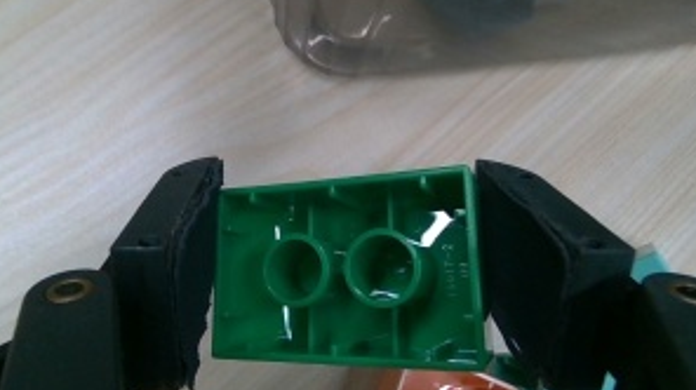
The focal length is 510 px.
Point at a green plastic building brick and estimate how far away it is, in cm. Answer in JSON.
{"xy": [309, 290], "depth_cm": 9.3}
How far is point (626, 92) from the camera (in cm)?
20.4
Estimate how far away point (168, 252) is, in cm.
7.3
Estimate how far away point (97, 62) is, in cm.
18.5
